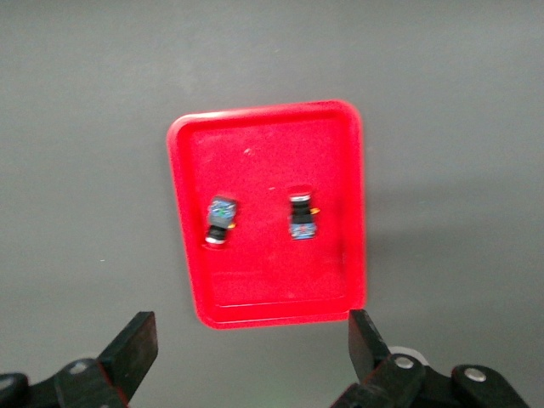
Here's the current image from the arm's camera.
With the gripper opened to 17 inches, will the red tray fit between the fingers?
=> yes
